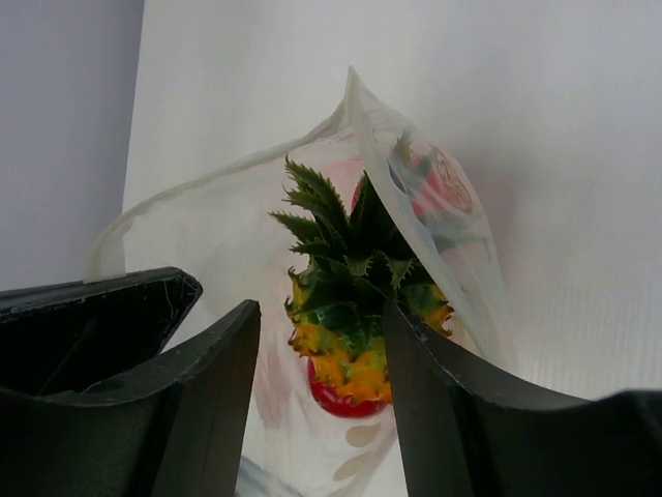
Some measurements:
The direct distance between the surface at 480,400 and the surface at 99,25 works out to 81.7 cm.
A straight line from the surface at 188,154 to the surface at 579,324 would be 48.8 cm long.
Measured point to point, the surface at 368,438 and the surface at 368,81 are 33.2 cm apart.
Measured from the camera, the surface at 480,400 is 6.2 cm away.
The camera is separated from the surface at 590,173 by 27.5 cm.
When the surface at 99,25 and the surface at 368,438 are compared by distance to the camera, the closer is the surface at 368,438.
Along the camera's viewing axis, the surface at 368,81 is 38.3 cm out.
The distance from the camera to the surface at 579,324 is 27.5 cm.
